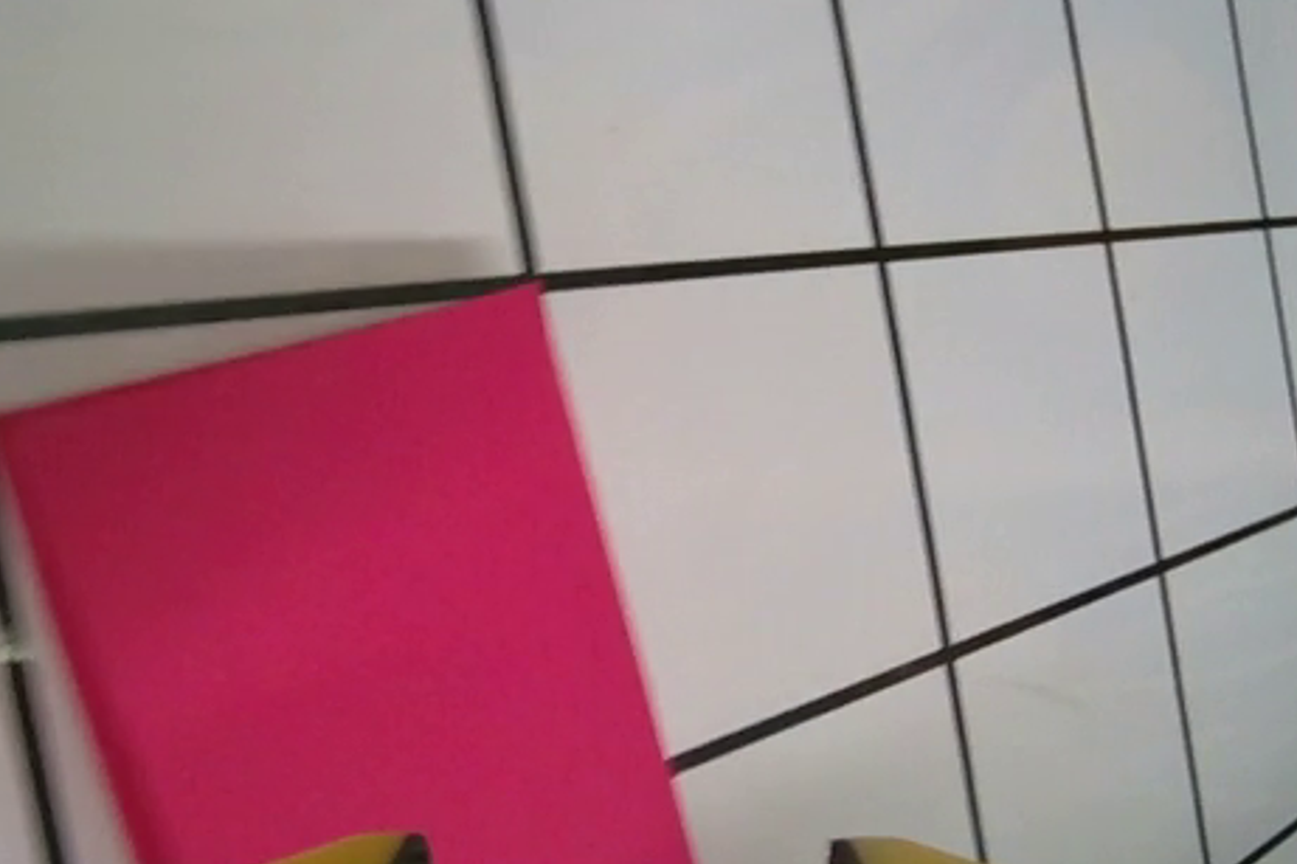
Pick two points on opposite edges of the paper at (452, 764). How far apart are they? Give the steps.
Actual size ≈ 9.4 cm
Endpoints: (133, 855), (648, 709)
Apparent size = √((648 - 133)² + (855 - 709)²) = 535 px
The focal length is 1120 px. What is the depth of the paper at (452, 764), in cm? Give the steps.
Distance = focal length · actual size / apparent size = 1120 · 9.4 / 535 = 19.7 cm
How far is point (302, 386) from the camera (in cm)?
18.2
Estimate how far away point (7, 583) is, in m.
0.162
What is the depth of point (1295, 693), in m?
0.373
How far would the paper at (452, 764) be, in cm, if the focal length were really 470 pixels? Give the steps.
Distance = focal length · actual size / apparent size = 470 · 9.4 / 535 = 8.3 cm
